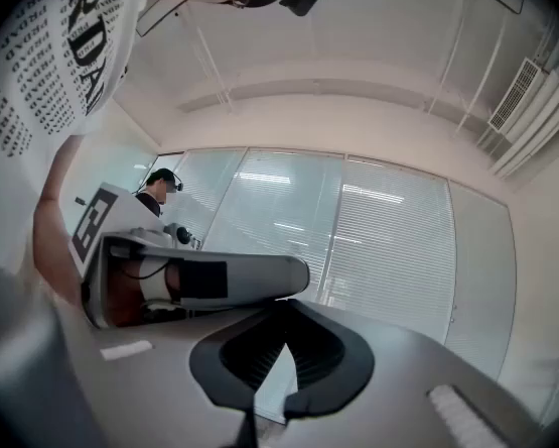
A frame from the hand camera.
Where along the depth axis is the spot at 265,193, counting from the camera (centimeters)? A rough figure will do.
It's roughly 123 cm from the lens.
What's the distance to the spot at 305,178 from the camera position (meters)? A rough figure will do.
The camera is 1.17 m from the spot at 305,178.
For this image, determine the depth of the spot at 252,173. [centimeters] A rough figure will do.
Looks like 132 cm.
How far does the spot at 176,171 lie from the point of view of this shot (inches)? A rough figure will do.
The depth is 64 in.
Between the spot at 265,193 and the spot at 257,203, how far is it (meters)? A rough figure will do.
About 0.11 m.
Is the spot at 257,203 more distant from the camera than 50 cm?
Yes.
